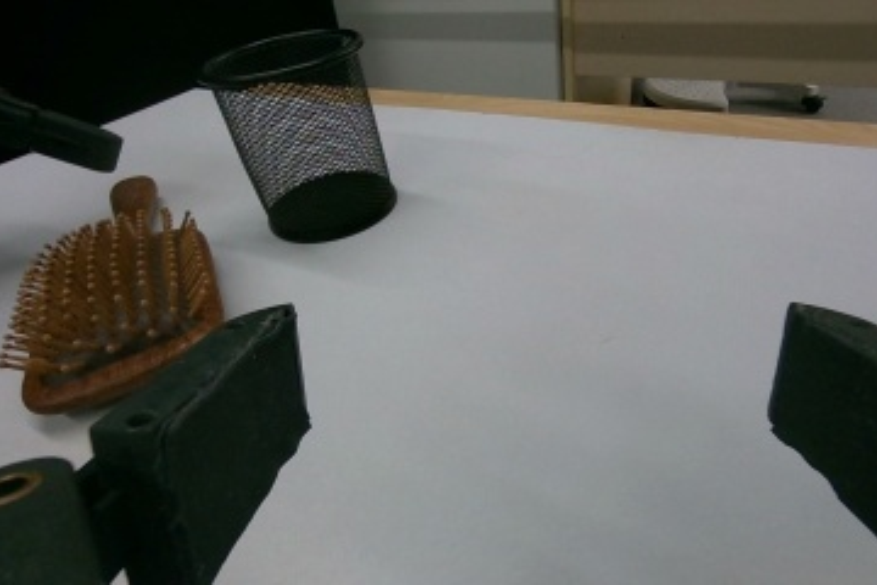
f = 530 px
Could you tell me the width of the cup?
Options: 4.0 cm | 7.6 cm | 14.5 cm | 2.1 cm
7.6 cm
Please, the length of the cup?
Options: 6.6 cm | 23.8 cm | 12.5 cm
12.5 cm
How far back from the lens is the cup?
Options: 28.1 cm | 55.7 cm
28.1 cm
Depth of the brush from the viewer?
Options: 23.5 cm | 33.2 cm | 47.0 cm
23.5 cm
